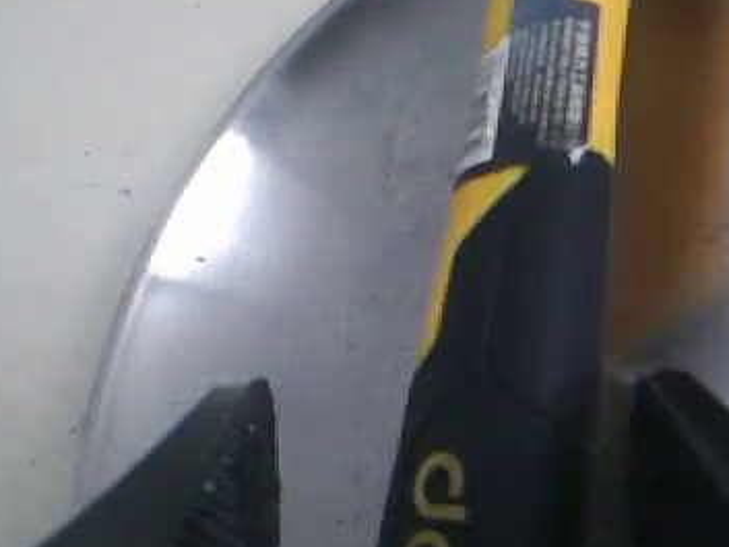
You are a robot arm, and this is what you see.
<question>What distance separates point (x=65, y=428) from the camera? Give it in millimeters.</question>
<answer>238 mm</answer>
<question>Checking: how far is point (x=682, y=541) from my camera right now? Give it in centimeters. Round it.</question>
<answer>10 cm</answer>
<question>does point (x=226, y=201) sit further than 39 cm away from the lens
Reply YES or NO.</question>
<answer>NO</answer>
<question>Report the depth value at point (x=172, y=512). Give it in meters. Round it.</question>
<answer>0.09 m</answer>
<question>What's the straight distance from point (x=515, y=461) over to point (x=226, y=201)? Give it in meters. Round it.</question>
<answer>0.11 m</answer>
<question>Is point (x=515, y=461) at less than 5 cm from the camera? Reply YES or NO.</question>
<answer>NO</answer>
